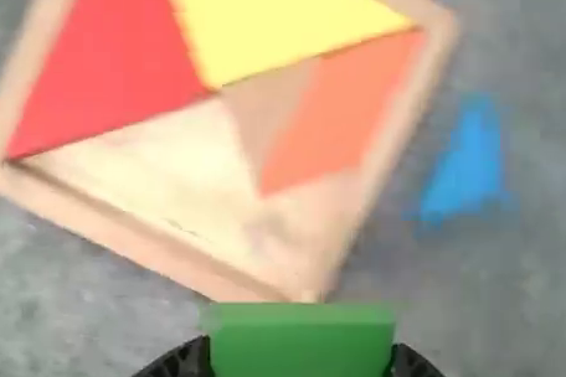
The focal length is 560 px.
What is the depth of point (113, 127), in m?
0.184
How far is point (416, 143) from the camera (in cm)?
19.9
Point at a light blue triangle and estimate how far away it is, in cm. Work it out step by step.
Position in the image: (467, 164)
Edges: (451, 216), (497, 117)
Span in the image = sqrt((497 - 451)^2 + (216 - 117)^2) = 109 px
Actual span: about 3.7 cm
Depth = focal length * actual span / span in the image = 560 * 3.7 / 109 = 19.0 cm
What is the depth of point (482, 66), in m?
0.196
